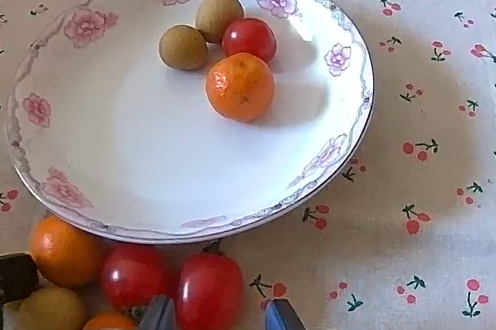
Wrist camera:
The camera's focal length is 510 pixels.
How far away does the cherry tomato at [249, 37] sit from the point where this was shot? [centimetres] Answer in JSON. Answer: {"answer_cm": 25.8}
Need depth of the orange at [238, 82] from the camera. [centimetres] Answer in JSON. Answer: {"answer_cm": 23.8}
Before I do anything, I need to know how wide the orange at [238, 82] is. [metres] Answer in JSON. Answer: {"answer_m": 0.033}
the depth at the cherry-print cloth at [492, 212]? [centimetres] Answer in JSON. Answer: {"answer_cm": 22.3}
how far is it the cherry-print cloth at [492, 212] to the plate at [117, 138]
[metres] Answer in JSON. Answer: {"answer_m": 0.193}
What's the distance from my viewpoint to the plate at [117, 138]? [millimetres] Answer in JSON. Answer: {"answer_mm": 260}
